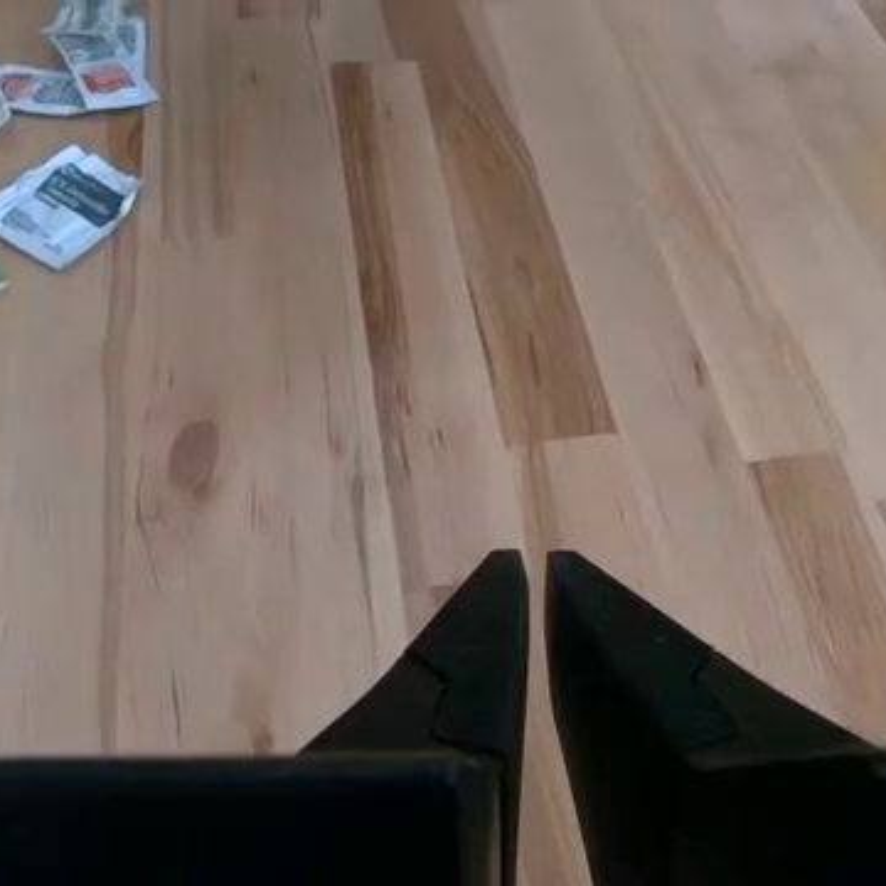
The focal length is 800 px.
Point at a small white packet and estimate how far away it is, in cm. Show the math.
Location: (67, 200)
Endpoints: (13, 243), (114, 167)
Size in pixels = √((114 - 13)² + (243 - 167)²) = 126 px
True size ≈ 5.4 cm
Distance from the camera = focal length · true size / size in pixels = 800 · 5.4 / 126 = 34.3 cm
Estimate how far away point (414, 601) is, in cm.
25.8
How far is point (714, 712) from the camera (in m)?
0.062
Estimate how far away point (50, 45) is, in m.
0.383
